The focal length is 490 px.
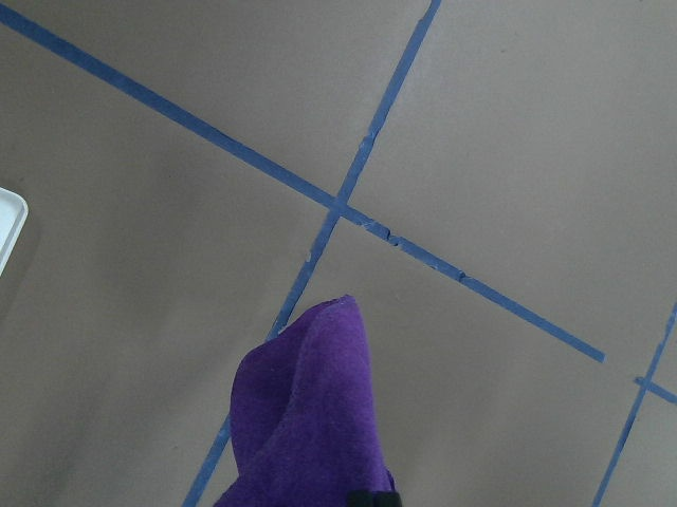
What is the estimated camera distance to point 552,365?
1.544 feet

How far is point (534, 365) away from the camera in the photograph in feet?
1.516

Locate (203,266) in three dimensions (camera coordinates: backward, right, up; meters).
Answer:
(-0.342, -0.094, -0.007)

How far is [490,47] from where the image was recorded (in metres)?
0.413

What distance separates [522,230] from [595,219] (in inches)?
3.52

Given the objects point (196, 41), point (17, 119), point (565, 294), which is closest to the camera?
point (17, 119)

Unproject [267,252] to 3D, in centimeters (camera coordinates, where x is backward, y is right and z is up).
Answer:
(-35.8, -5.2, 0.3)

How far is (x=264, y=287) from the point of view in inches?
14.14

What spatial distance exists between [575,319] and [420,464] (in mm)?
205

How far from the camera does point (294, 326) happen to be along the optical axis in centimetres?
28.3

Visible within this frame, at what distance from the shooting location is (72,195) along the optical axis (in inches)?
12.15

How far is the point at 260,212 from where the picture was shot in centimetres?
35.4

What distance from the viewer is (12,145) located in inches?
11.58

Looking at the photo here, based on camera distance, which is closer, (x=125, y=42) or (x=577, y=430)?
(x=125, y=42)

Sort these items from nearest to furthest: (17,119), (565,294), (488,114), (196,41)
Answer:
(17,119), (196,41), (488,114), (565,294)

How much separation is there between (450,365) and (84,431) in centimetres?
28.4

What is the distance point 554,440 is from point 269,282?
0.330 metres

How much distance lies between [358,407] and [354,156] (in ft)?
0.737

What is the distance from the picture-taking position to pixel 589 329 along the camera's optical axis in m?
0.484

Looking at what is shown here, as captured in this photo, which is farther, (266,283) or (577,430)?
(577,430)

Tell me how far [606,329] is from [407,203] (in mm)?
260

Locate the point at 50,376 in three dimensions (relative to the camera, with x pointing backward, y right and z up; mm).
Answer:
(-312, -184, -77)

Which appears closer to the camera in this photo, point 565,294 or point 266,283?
point 266,283
